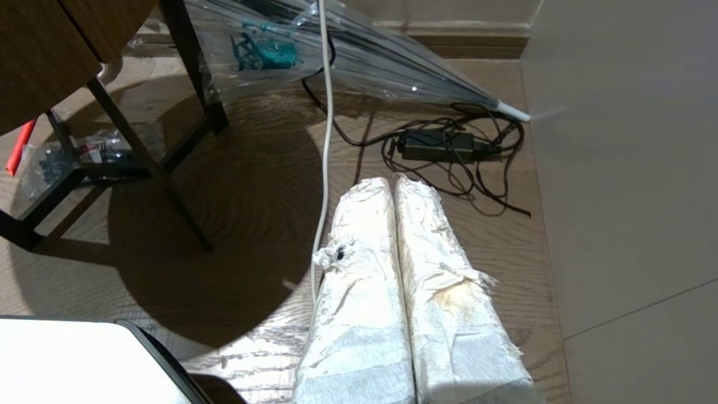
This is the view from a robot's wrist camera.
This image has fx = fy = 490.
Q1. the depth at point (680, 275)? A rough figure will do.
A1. About 0.40 m.

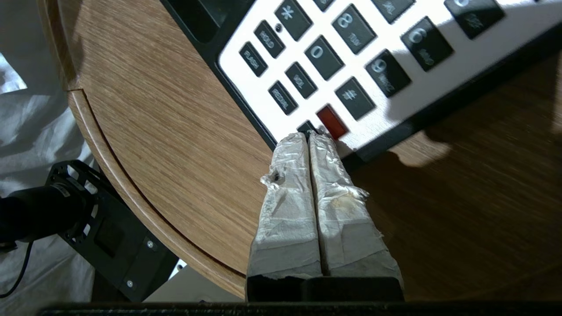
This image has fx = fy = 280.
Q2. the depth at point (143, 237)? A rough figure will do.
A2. About 0.46 m.

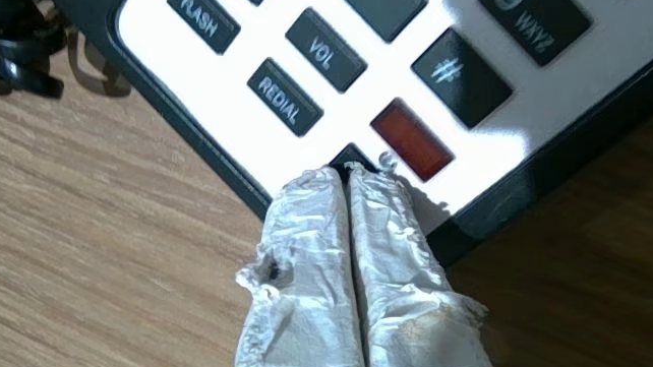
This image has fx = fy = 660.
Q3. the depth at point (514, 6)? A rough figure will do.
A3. About 0.10 m.

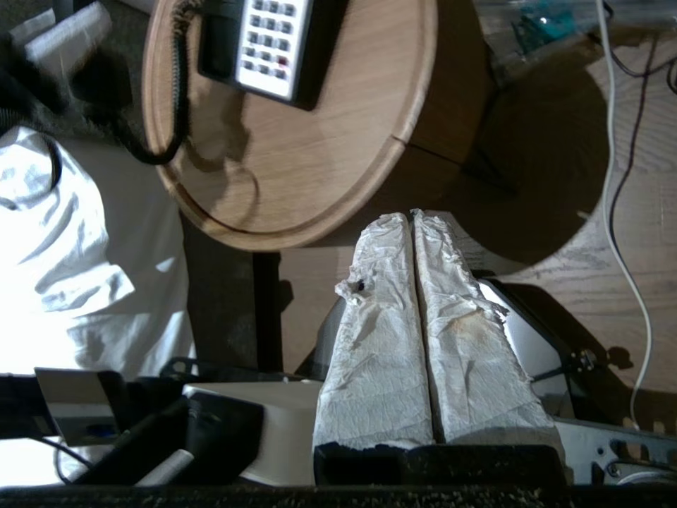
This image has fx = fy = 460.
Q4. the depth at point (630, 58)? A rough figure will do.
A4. About 0.77 m.

